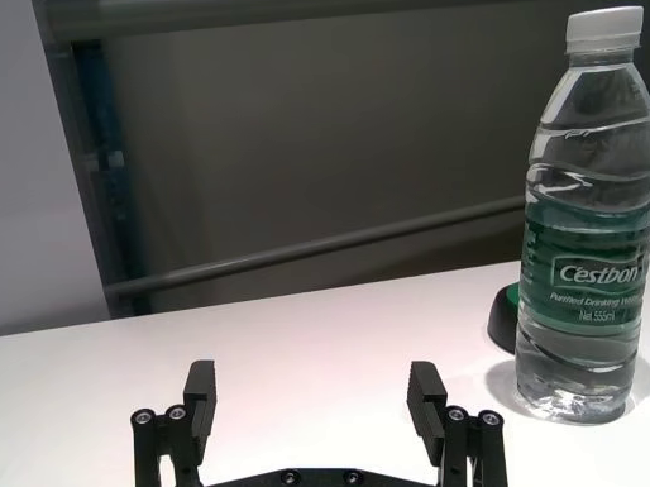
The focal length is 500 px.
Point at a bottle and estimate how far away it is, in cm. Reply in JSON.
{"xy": [596, 153], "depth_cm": 24.5}
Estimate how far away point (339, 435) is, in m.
0.30
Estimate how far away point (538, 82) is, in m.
0.97
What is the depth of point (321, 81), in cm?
86.5
